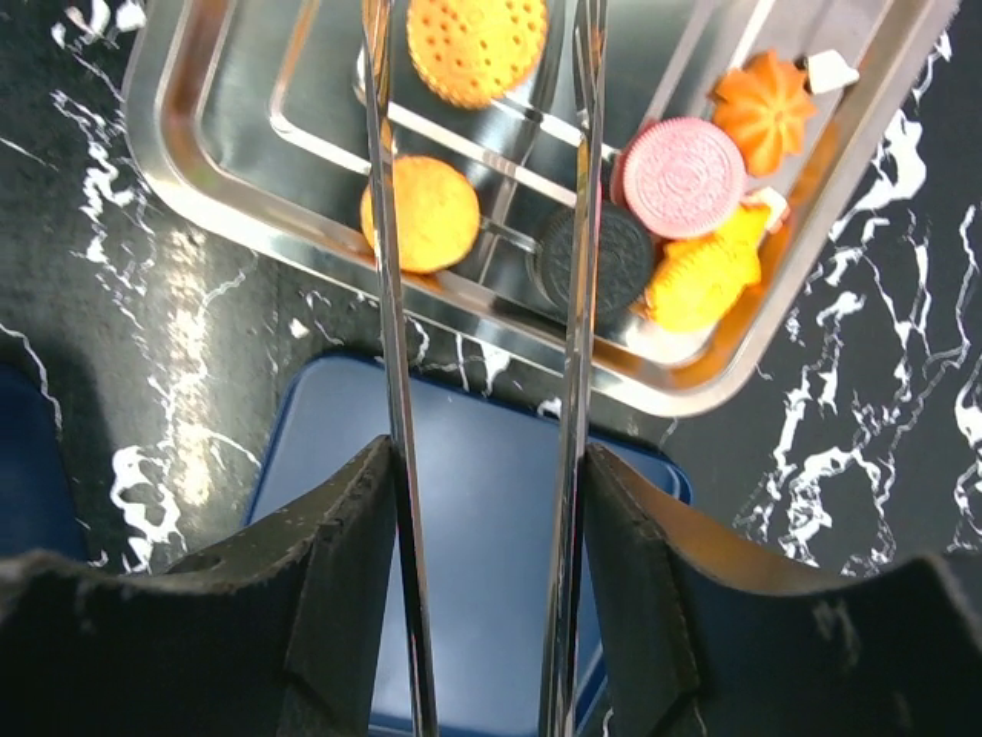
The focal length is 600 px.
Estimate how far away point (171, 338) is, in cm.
23.2
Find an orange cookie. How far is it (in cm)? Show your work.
Location: (476, 49)
Edges: (410, 54), (540, 54)
Apparent span = 540 - 410 = 130 px
True span ≈ 4.6 cm
Distance = focal length · true span / apparent span = 600 · 4.6 / 130 = 21.2 cm
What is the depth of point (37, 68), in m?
0.201
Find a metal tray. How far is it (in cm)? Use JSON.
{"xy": [243, 91], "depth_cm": 21.1}
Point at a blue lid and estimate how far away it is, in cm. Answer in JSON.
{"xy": [485, 456], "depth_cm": 26.5}
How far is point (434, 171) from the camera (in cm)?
22.0
